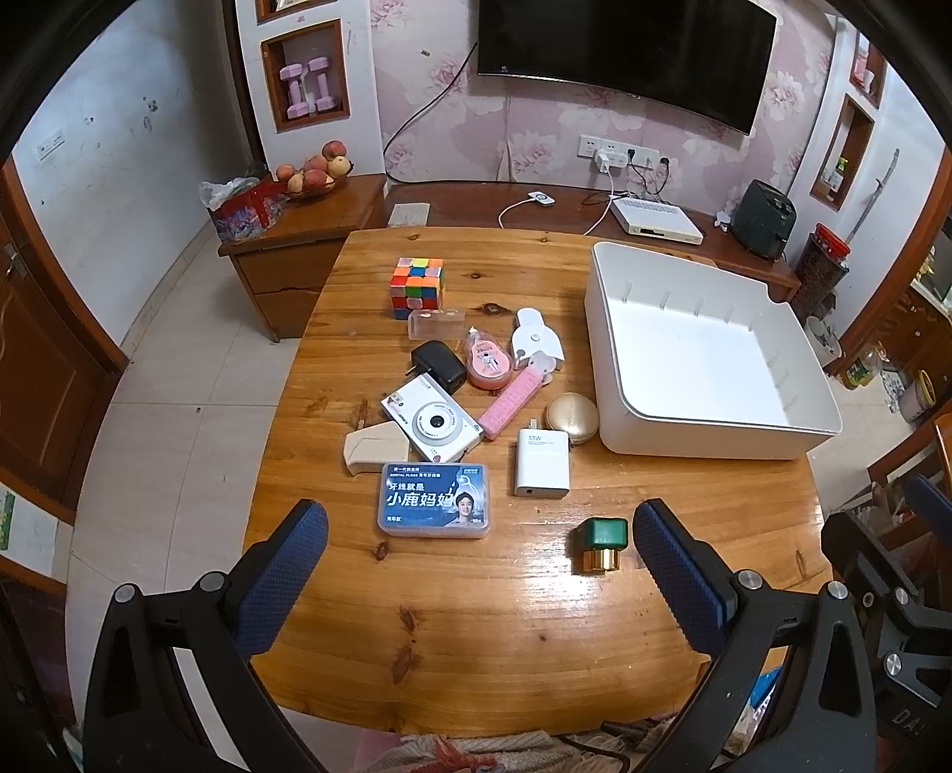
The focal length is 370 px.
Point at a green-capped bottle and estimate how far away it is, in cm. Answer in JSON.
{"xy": [600, 544], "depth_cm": 25.5}
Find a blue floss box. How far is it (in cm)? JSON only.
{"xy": [435, 500], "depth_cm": 27.7}
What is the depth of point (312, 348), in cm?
40.0
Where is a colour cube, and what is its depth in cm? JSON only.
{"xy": [418, 285], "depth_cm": 38.2}
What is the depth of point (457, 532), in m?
0.271
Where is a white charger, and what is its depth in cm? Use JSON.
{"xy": [541, 464], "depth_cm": 30.4}
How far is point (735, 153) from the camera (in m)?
0.973
